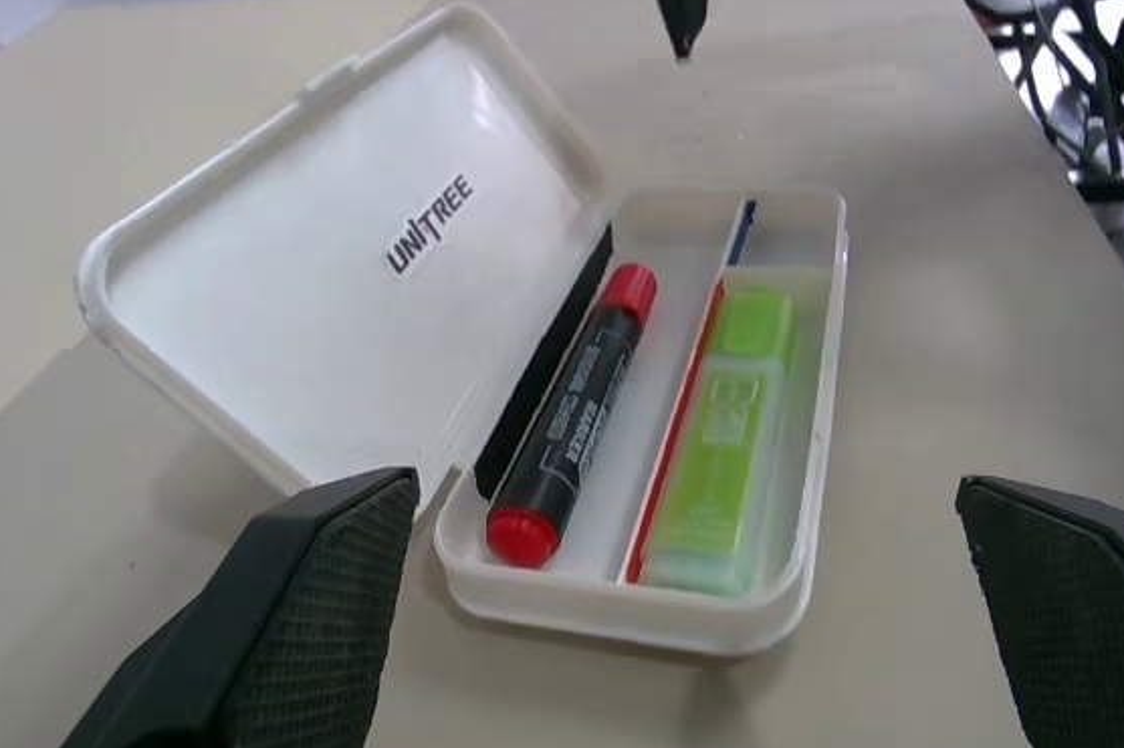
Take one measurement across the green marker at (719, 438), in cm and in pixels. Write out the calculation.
Physical size ~ 2.4 cm
Edge pixels: (681, 432), (774, 448)
Apparent size = sqrt((774 - 681)**2 + (448 - 432)**2) = 94 px
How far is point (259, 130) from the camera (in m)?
0.194
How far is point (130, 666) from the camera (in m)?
0.062
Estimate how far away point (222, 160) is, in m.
0.182
